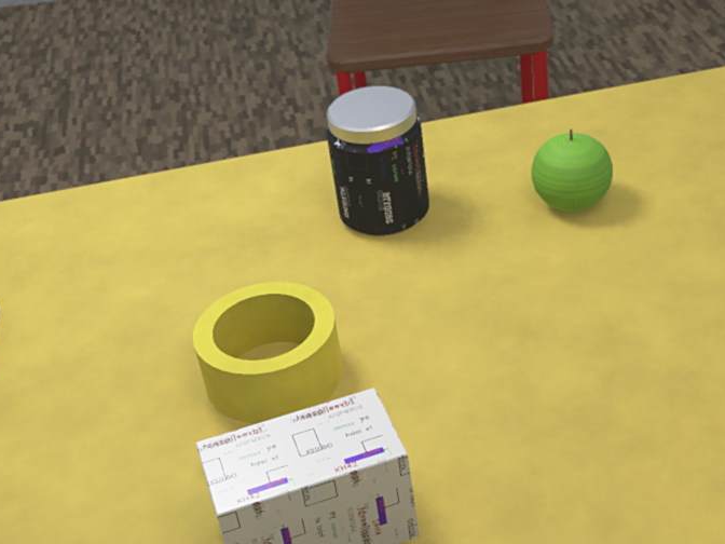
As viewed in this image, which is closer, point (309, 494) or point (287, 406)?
point (309, 494)

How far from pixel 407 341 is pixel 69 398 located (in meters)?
0.260

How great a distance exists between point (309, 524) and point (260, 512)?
3.5cm

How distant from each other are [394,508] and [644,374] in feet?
0.747

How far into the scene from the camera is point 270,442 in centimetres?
74.6

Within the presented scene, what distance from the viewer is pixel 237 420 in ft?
2.872

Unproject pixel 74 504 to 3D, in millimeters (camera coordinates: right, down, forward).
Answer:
(-197, 159, 828)

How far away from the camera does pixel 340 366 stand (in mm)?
894

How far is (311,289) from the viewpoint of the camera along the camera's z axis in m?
0.910

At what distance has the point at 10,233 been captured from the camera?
1114 millimetres

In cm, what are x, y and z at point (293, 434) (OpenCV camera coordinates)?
(-4.2, 10.1, 74.9)

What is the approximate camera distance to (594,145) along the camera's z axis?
39.50 inches

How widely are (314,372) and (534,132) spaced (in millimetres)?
401

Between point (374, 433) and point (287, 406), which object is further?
point (287, 406)

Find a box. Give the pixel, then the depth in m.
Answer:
(313,477), 0.717 m

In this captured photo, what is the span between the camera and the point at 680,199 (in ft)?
3.371

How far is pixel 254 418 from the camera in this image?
867 millimetres

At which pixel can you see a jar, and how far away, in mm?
(378, 160), 986 mm
